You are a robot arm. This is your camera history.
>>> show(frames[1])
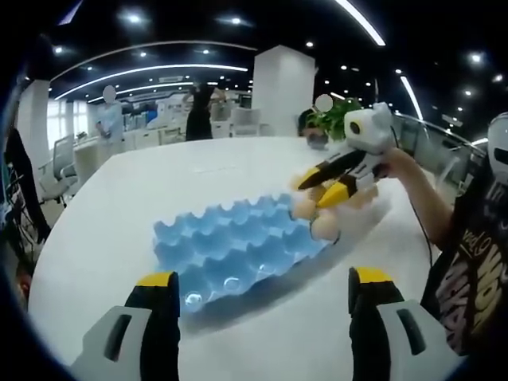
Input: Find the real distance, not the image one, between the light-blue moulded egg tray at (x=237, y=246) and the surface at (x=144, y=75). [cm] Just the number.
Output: 543
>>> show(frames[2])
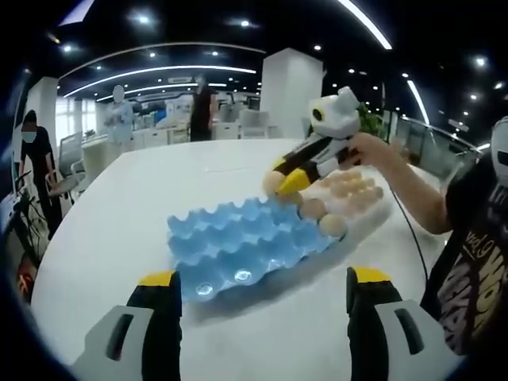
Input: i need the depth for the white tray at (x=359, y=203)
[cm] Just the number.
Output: 29
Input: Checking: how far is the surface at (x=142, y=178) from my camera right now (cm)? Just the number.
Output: 42
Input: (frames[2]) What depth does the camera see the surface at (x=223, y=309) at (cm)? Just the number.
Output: 14
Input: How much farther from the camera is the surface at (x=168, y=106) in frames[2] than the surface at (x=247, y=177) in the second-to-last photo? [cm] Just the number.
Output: 329
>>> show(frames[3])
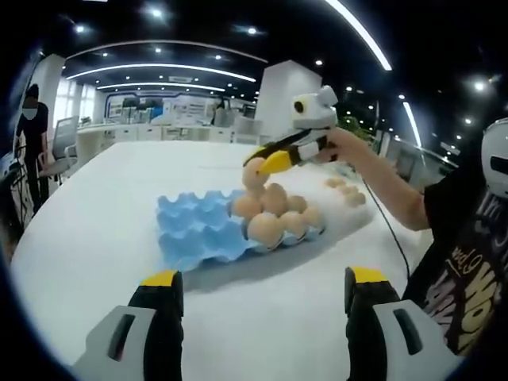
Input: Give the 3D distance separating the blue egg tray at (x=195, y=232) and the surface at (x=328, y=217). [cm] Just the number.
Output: 22
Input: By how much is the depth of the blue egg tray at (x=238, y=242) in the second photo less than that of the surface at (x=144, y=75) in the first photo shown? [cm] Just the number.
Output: 297
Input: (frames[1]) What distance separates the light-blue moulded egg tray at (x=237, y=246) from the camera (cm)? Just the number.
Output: 17
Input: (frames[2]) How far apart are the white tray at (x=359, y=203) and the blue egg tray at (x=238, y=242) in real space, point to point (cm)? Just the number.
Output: 24
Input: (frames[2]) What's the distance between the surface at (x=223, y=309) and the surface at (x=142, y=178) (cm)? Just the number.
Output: 46
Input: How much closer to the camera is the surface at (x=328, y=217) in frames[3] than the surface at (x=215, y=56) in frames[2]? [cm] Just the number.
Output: 283
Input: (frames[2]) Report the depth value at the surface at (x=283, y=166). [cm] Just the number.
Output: 28
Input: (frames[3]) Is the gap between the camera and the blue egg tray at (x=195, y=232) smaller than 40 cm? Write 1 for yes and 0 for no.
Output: 1
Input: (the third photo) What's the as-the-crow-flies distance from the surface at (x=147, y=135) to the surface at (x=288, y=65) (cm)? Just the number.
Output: 315
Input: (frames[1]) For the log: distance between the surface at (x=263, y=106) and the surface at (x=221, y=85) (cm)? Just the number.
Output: 160
